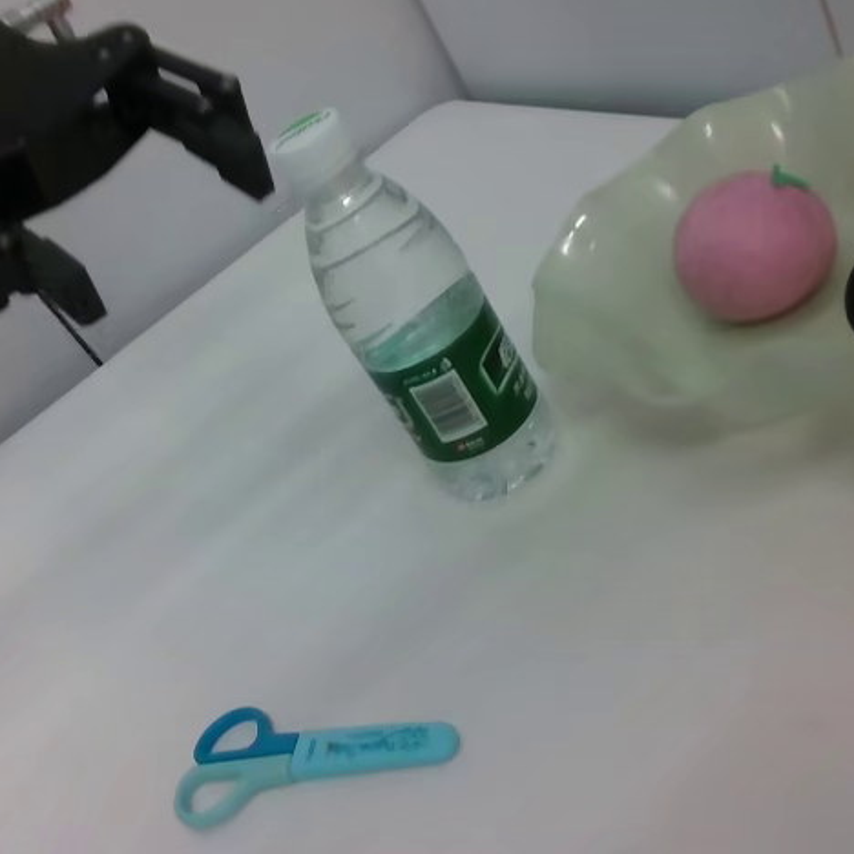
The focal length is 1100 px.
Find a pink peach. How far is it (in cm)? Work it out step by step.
Location: (754, 250)
Opposite edges: (721, 180), (787, 312)
Apparent size = √((787 - 721)² + (312 - 180)²) = 148 px
Actual size ≈ 6.2 cm
Distance = focal length × actual size / apparent size = 1100 × 6.2 / 148 = 46.1 cm
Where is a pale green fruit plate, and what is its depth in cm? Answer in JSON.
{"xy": [621, 336], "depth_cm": 49.1}
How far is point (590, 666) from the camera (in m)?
0.389
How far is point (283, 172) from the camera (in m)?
0.411
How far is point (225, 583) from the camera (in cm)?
54.4
